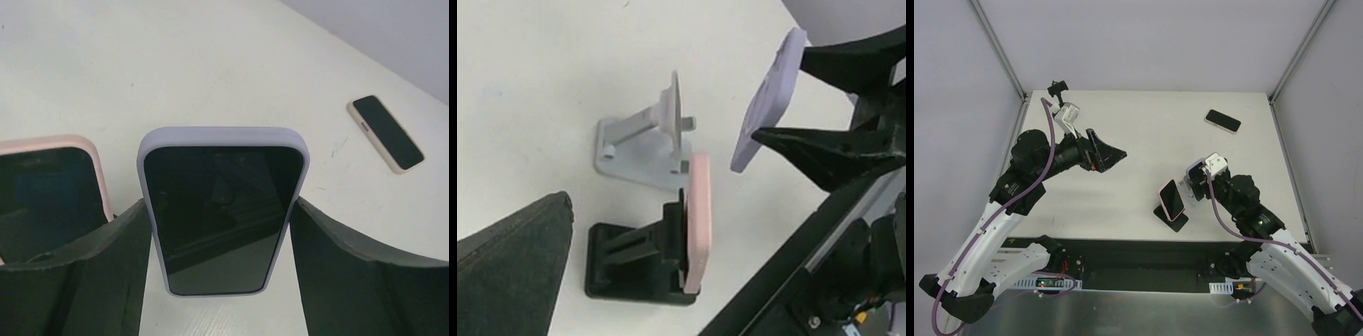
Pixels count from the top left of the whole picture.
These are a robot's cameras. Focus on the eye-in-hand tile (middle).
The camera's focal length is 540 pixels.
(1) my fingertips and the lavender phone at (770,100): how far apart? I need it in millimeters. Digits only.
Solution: 250
